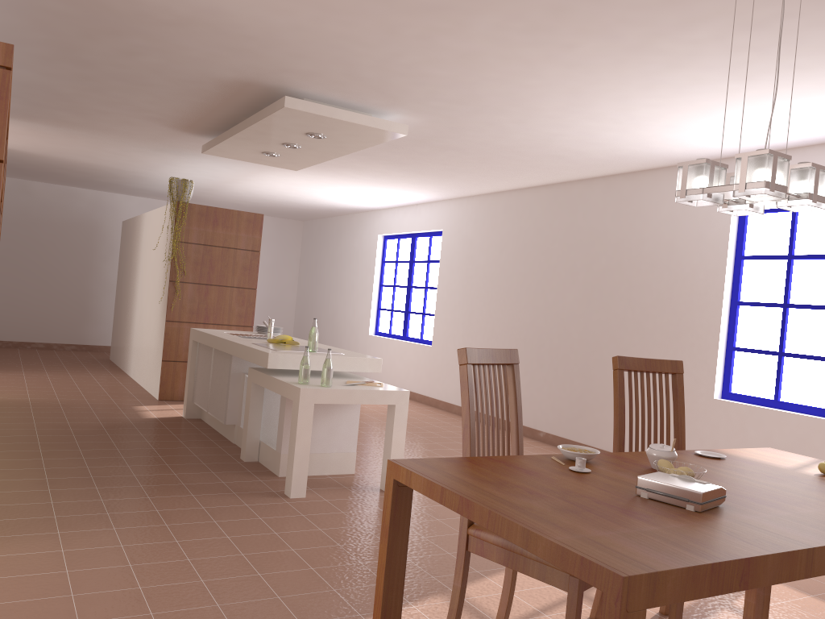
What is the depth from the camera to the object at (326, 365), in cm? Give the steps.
Edge pixels: (329, 348), (325, 387)
Real size across the view ≈ 23.6 cm
Size in the image = sqrt((329 - 325)^2 + (387 - 348)^2) = 39 px
Focal length ≈ 710 px
Distance from the camera = focal length * real size / size in the image = 710 * 23.6 / 39 = 429.6 cm
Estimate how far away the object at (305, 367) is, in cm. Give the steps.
Edge pixels: (307, 345), (304, 384)
Real size across the view ≈ 23.8 cm
Size in the image = sqrt((307 - 304)^2 + (384 - 345)^2) = 39 px
Distance from the camera = focal length * real size / size in the image = 710 * 23.8 / 39 = 433.3 cm
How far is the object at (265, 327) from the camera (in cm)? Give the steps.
Edge pixels: (254, 328), (283, 328)
Real size across the view ≈ 26.7 cm
Size in the image = 283 - 254 = 29 px
Distance from the camera = focal length * real size / size in the image = 710 * 26.7 / 29 = 653.7 cm
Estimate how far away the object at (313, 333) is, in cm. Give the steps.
Edge pixels: (314, 317), (312, 352)
Real size across the view ≈ 23.8 cm
Size in the image = sqrt((314 - 312)^2 + (352 - 317)^2) = 35 px
Distance from the camera = focal length * real size / size in the image = 710 * 23.8 / 35 = 482.8 cm
